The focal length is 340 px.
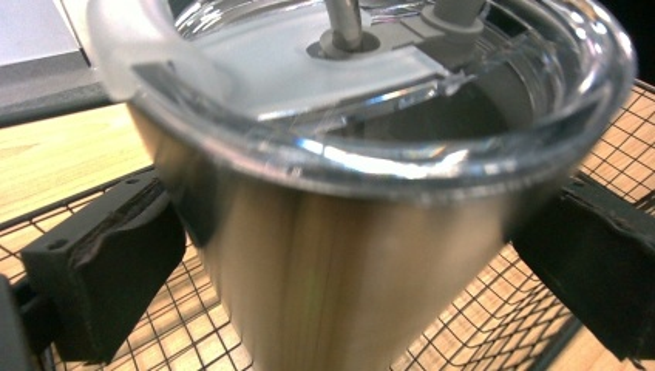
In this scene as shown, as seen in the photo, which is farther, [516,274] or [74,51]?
[74,51]

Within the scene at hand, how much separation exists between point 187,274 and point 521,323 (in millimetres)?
199

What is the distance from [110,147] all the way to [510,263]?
0.306m

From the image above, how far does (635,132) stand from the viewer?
1.035ft

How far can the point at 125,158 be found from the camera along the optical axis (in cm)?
25.7

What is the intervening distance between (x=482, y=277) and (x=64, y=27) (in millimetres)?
1744

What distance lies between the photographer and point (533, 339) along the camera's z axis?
7.44 inches

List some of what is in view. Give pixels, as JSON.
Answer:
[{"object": "tumbler", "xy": [340, 255]}]

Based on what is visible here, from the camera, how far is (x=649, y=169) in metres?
0.286

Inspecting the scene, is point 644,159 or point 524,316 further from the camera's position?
point 644,159

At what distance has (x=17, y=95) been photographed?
1.195 m

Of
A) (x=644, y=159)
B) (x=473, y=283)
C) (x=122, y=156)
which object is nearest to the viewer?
(x=473, y=283)

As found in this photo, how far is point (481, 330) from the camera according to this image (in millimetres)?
191

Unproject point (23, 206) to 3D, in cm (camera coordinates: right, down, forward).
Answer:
(-20.5, 1.4, 22.4)

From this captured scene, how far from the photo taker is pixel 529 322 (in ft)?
0.639

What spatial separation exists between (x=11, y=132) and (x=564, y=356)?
1.365 ft

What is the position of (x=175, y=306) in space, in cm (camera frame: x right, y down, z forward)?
(-8.6, 6.8, 18.8)

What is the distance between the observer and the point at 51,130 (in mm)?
270
